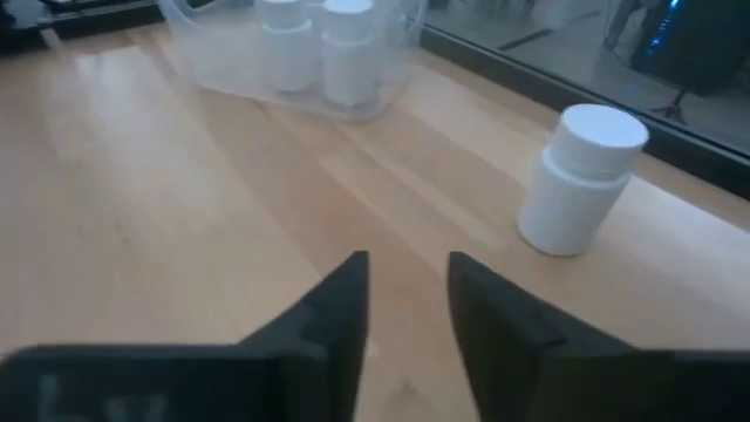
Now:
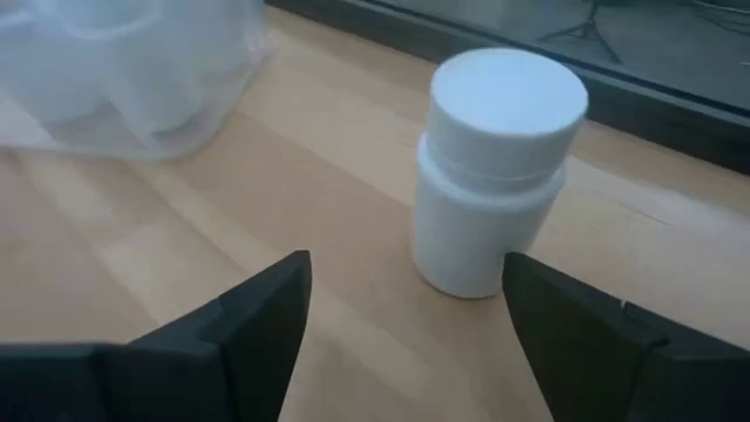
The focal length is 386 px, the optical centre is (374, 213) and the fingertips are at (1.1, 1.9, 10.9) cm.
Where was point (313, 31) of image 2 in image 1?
[446, 67]
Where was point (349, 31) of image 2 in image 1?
[476, 71]
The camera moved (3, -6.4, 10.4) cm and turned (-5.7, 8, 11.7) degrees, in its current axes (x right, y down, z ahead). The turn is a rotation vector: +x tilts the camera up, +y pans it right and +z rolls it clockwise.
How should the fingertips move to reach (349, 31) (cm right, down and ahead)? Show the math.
In image 1: (476, 71)
Lens distortion: small
Corrected for the turn = (476, 71) rotated by (5.7, -8, -11.7) degrees = (388, 17)
Shift in x = 388 - 349 = 39 px
Pixels from centre = 388 - 374 = 14 px
Depth = (focal length * move right - pixels from centre * move ahead) / shift = (386 * 3 - 14 * 10.4) / 39 = (1158 - 145.6) / 39 = 1012.4 / 39 = 26.0 cm
Right of the camera = (x - centre x) * depth / focal length = (349 - 374) * 26.0 / 386 = -1.7 cm
Down from the camera = (y - centre y) * depth / focal length = (31 - 213) * 26.0 / 386 = -12.3 cm
Offset = (right, down, depth) - fingertips = (-1.7, -12.3, 26.0) - (1.1, 1.9, 10.9) = (-2.8, -14.2, 15.1) cm
If I closed now, would that point be between the fingertips? no
